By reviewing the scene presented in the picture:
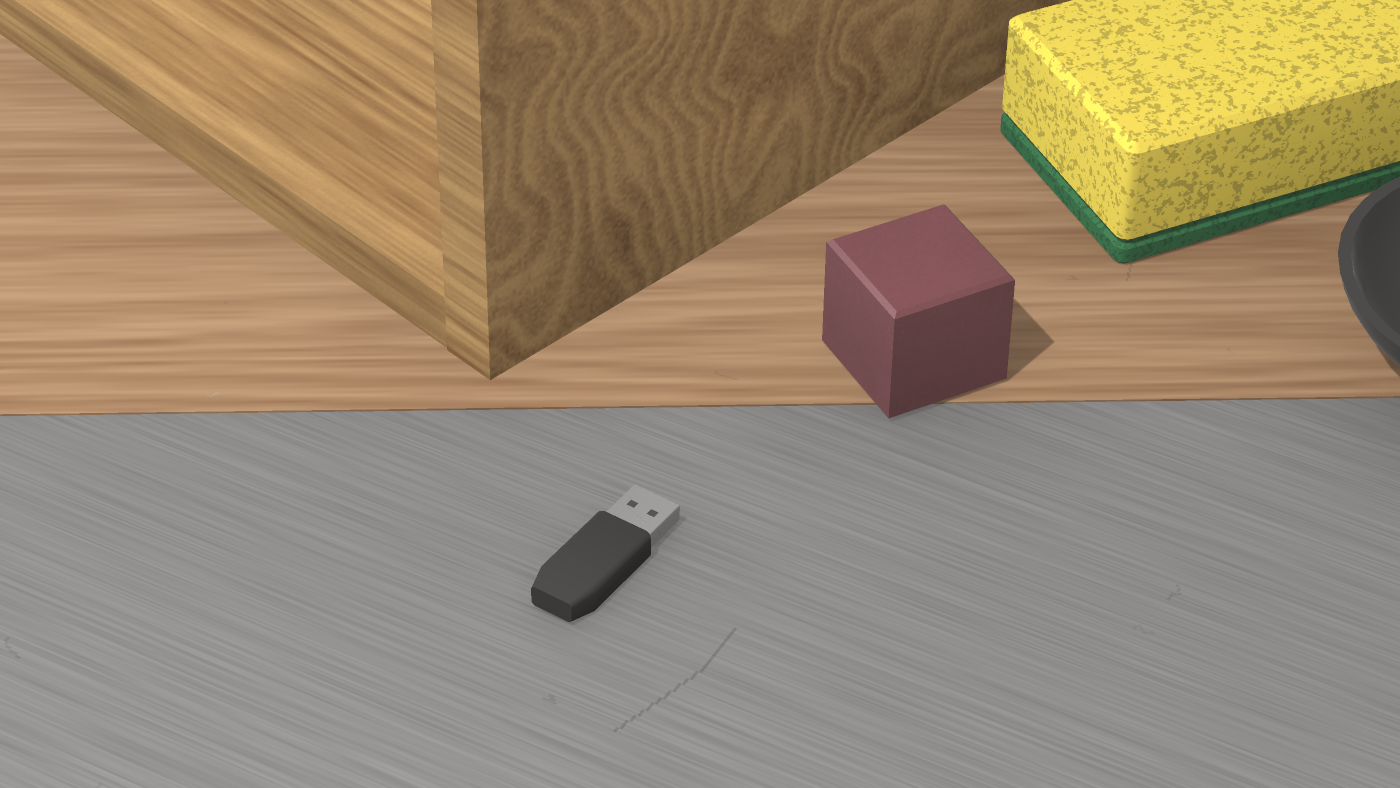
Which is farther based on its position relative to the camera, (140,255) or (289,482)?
(140,255)

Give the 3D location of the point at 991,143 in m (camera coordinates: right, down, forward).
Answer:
(0.072, -0.062, 0.884)

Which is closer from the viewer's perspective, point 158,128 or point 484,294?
point 484,294

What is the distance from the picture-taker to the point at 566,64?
77.8 cm

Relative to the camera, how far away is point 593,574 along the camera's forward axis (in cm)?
75.5

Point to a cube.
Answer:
[917,310]

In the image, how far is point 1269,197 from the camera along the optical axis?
2.803 ft

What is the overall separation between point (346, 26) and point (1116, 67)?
0.192 meters

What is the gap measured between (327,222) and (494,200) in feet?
0.222

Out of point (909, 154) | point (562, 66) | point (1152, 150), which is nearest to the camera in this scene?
point (562, 66)

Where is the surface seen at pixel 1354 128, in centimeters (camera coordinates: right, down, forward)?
(15.5, -6.3, 85.2)

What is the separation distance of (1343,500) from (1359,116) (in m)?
0.111

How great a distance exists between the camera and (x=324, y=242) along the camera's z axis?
2.759 ft

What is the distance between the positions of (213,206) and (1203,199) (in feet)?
0.773

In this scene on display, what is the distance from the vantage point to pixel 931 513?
781 millimetres

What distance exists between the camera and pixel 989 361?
0.807 m

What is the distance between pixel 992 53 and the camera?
0.897m

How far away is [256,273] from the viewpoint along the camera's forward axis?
0.842 metres
